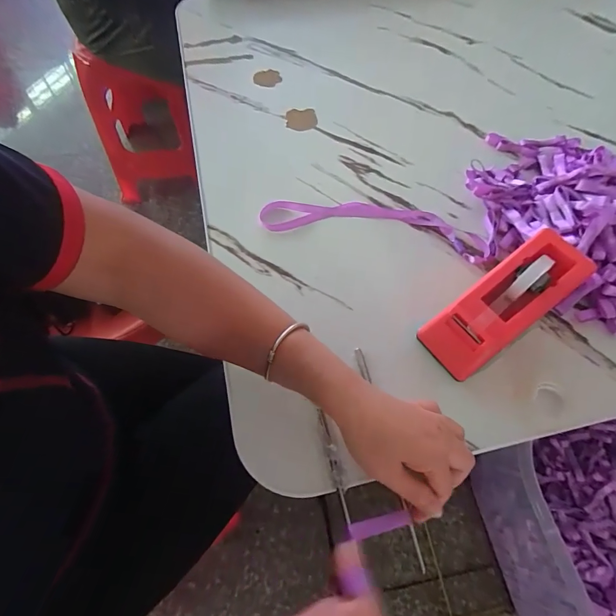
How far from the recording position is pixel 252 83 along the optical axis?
0.55 m

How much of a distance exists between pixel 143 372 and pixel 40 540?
0.678ft

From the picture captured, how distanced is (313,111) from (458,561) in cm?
105.3

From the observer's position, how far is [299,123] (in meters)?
0.51

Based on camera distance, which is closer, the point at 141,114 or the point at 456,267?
the point at 456,267

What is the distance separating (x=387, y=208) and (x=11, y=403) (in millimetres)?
452

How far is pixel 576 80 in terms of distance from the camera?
576 millimetres

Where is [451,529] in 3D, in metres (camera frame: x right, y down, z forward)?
(0.366, 0.566, 0.948)

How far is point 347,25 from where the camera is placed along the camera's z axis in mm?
634

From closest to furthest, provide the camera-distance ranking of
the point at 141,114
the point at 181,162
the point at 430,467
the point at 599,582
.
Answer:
the point at 430,467 → the point at 599,582 → the point at 181,162 → the point at 141,114

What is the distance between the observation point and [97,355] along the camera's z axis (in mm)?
491

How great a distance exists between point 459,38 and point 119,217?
0.62 meters

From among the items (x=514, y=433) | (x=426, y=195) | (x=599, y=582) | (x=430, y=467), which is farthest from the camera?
(x=599, y=582)

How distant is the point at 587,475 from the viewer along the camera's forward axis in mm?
568

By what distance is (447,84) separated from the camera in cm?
58.8

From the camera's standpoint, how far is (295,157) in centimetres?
48.3

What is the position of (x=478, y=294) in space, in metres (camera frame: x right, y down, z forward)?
(0.153, -0.012, 0.333)

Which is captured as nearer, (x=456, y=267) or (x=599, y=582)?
(x=456, y=267)

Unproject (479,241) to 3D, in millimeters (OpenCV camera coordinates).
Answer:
(191, -75, 414)

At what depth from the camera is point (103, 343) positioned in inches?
20.10

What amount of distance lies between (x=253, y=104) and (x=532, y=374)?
1.596 ft

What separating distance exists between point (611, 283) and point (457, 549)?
2.779ft

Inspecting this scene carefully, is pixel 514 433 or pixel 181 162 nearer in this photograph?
pixel 514 433
